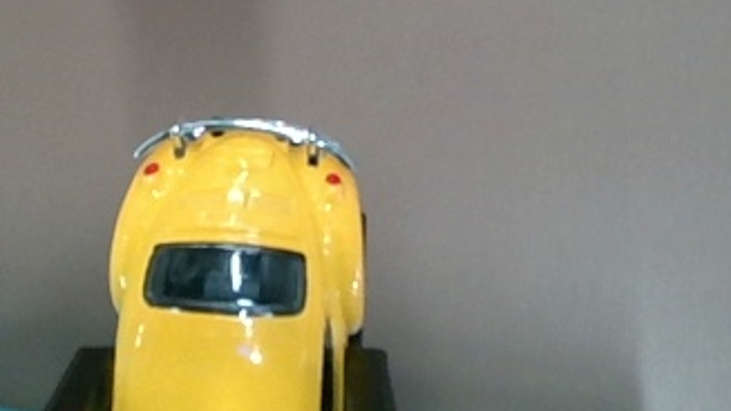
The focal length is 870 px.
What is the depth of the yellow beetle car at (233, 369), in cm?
14.9
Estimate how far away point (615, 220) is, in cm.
29.6
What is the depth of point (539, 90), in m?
0.293
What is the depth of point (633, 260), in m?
0.297
